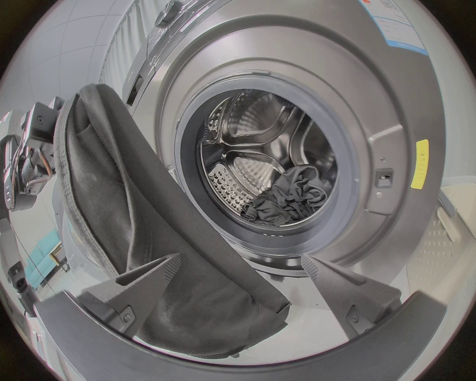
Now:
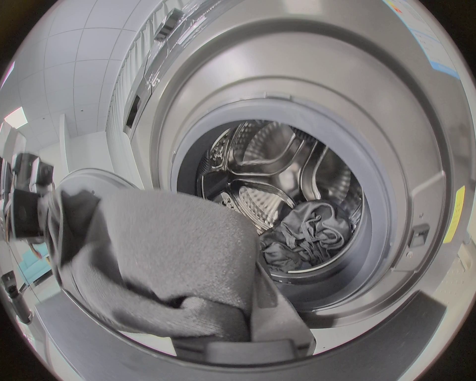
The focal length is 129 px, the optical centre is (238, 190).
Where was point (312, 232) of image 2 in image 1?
[300, 192]
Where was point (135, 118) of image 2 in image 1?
[137, 96]
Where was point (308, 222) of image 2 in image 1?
[296, 183]
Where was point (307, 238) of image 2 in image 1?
[296, 199]
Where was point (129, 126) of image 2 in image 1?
[130, 104]
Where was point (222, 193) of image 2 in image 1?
[218, 165]
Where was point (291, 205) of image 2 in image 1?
[282, 172]
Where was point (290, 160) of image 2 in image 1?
[280, 130]
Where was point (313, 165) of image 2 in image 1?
[301, 135]
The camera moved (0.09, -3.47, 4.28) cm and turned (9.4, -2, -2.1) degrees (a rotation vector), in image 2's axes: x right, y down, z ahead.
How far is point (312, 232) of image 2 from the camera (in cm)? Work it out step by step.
Same point in image 1: (300, 192)
Lens distortion: too large to triangulate
Depth ≈ 27.0 cm
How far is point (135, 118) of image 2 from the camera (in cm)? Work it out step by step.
Same point in image 1: (137, 96)
Lens distortion: too large to triangulate
Depth ≈ 21.3 cm
